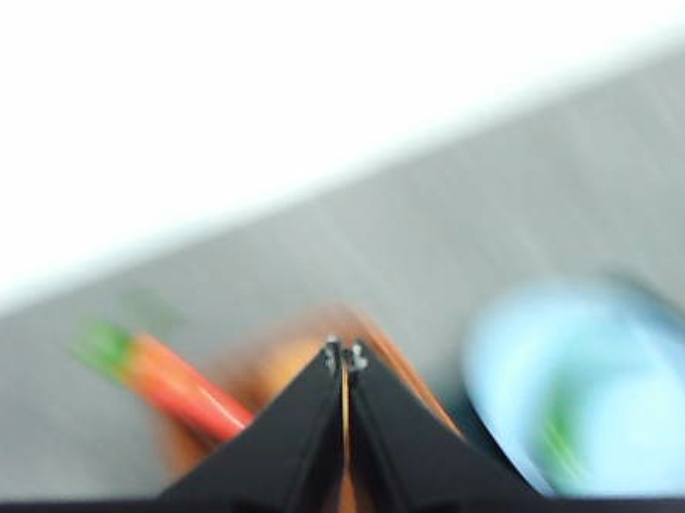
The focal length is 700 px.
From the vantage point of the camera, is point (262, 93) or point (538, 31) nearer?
point (262, 93)

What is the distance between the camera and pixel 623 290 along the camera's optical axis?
2.238 ft

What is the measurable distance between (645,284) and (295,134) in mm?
406

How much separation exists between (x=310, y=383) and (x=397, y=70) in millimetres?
764

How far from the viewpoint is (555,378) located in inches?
24.12

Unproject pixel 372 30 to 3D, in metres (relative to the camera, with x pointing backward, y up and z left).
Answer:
(-0.781, 0.255, -0.034)

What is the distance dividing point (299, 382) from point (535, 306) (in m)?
0.600

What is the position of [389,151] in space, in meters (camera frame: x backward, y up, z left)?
(-0.886, 0.134, -0.060)

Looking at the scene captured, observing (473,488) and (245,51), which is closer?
(473,488)

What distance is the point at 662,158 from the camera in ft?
2.704

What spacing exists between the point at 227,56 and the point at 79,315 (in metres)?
0.304

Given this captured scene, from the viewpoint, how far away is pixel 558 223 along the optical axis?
761mm

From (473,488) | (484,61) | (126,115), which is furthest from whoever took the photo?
(484,61)

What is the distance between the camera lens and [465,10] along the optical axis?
83.0 cm

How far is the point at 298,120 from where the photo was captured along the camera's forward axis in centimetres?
79.9

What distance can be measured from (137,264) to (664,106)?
681mm

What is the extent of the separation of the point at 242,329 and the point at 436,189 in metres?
0.288

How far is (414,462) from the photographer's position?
0.285 feet

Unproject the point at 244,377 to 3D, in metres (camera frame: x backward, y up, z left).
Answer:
(-0.577, -0.098, 0.080)

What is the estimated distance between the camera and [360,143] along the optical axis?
86.4 centimetres

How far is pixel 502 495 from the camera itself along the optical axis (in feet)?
0.257

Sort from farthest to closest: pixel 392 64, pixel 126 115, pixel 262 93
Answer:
pixel 392 64
pixel 262 93
pixel 126 115
